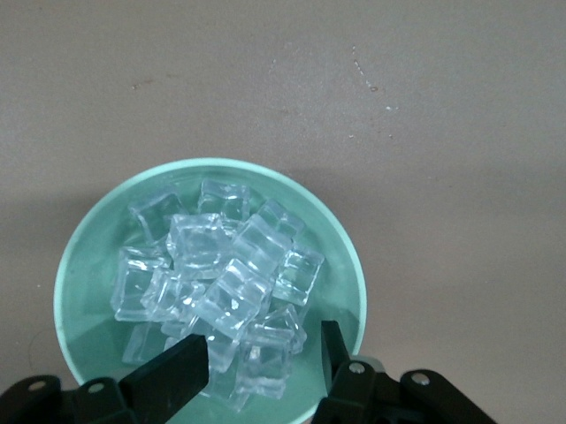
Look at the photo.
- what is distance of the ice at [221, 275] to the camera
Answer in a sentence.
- The ice at [221, 275] sits about 0.153m away.
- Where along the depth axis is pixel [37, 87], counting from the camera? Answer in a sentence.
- That's 0.179m.
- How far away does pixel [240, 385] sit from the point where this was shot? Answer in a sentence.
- It's 0.165m away.
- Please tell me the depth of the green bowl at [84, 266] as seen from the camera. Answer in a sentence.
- The camera is 0.147m from the green bowl at [84, 266].
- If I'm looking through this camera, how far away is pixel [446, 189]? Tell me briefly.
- 0.203m from the camera.
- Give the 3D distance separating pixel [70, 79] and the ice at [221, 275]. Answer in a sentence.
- The distance is about 0.133m.
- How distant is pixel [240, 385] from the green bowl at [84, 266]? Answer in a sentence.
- It comes to 0.091m.
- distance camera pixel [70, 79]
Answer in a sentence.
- That's 0.179m.
